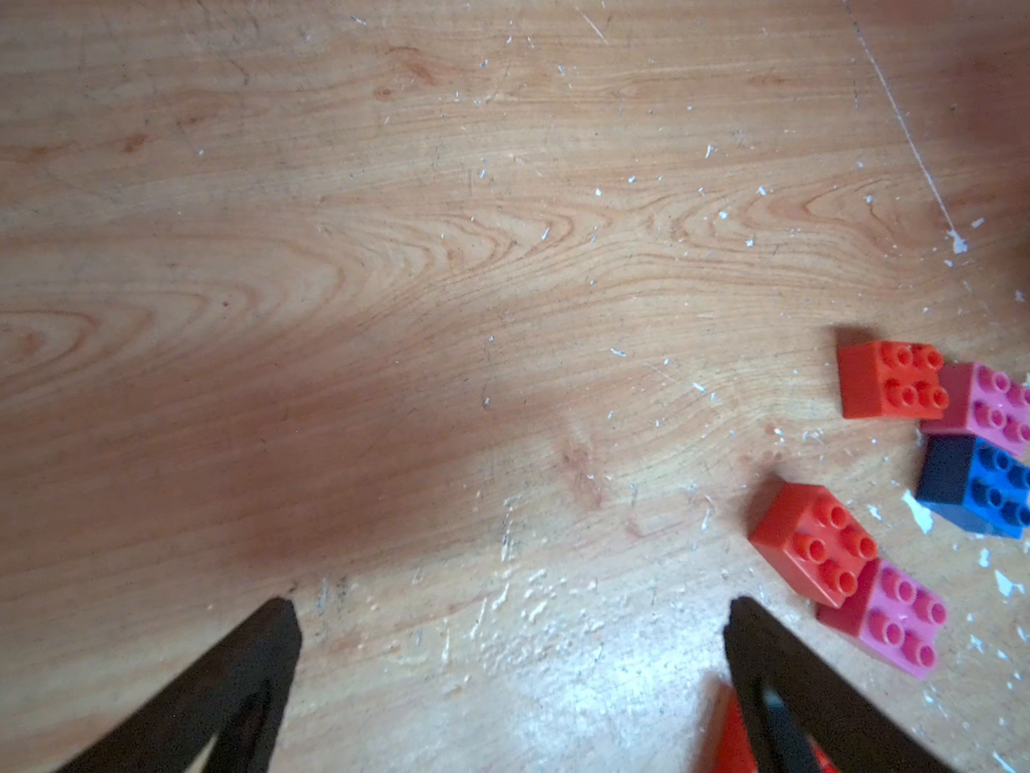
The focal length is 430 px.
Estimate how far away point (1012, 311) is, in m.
0.230
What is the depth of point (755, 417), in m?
0.193
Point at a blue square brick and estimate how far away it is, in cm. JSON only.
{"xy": [975, 484], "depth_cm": 18.6}
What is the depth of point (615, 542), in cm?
17.2
